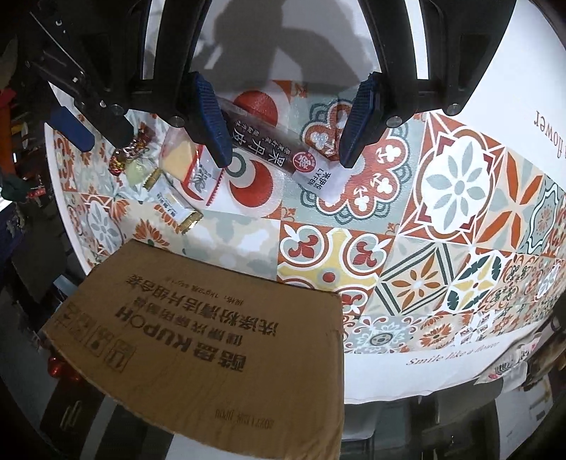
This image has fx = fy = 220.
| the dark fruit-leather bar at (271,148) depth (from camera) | 12.2 cm |
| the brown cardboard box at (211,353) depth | 11.4 cm |
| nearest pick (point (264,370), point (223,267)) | point (264,370) |
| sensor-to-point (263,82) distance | 11.8 cm |
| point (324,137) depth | 13.0 cm |
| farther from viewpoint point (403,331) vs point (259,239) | point (403,331) |
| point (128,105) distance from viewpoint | 6.2 cm |
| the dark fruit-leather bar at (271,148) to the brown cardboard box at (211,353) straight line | 13.3 cm |
